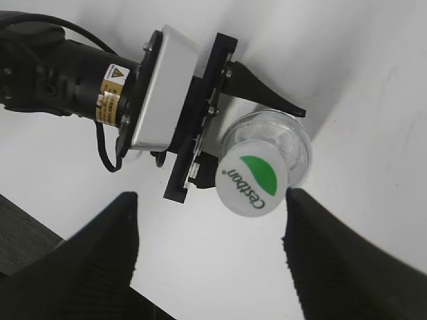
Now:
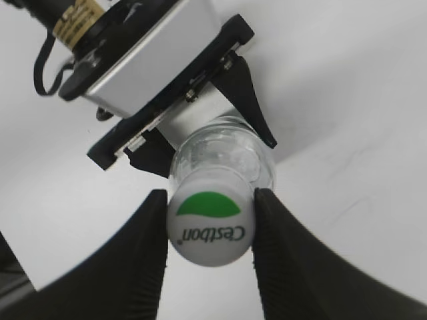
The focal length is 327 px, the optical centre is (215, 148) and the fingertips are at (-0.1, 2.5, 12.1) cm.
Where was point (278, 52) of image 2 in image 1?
[269, 41]
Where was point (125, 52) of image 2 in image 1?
[143, 102]
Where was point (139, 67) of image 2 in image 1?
[156, 107]
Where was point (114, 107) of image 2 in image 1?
[155, 145]
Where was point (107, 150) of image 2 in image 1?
[175, 186]
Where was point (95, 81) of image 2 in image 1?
[133, 132]
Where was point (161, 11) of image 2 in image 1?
[153, 62]
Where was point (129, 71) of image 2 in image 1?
[151, 114]
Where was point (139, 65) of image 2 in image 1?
[156, 105]
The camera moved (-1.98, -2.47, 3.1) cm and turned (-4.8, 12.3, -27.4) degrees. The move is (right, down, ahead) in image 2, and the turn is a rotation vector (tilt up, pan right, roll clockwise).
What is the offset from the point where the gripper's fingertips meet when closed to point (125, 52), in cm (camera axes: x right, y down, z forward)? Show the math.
In image 1: (143, 102)
Lens distortion: small
Without the rotation = (143, 102) rotated by (4.8, -12.3, 27.4) degrees = (105, 23)
Shift in y = 23 - 52 = -29 px
Pixels from centre = 23 - 148 = -125 px
Depth = (focal length * move down - pixels from centre * move ahead) / shift = (327 * (-2.47) - (-125) * 3.1) / (-29) = (-807.69 - (-387.5)) / (-29) = -420.19 / (-29) = 14.5 cm
Right of the camera = (x - centre x) * depth / focal length = (125 - 215) * 14.5 / 327 = -4.0 cm
Down from the camera = (y - centre y) * depth / focal length = (52 - 148) * 14.5 / 327 = -4.3 cm
From the fingertips = (right, down, depth) - fingertips = (-4.0, -4.3, 14.5) - (-0.1, 2.5, 12.1) = (-3.9, -6.8, 2.4) cm
Is that point where the fingertips would close? no
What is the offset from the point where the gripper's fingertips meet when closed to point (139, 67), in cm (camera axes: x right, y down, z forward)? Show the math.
In image 1: (156, 107)
Lens distortion: small
Without the rotation = (156, 107) rotated by (4.8, -12.3, 27.4) degrees = (115, 35)
Shift in y = 35 - 67 = -32 px
Pixels from centre = 35 - 148 = -113 px
Depth = (focal length * move down - pixels from centre * move ahead) / shift = (327 * (-2.47) - (-113) * 3.1) / (-32) = (-807.69 - (-350.3)) / (-32) = -457.39 / (-32) = 14.3 cm
Right of the camera = (x - centre x) * depth / focal length = (139 - 215) * 14.3 / 327 = -3.3 cm
Down from the camera = (y - centre y) * depth / focal length = (67 - 148) * 14.3 / 327 = -3.5 cm
From the fingertips = (right, down, depth) - fingertips = (-3.3, -3.5, 14.3) - (-0.1, 2.5, 12.1) = (-3.2, -6.0, 2.2) cm
Is that point where the fingertips would close? no
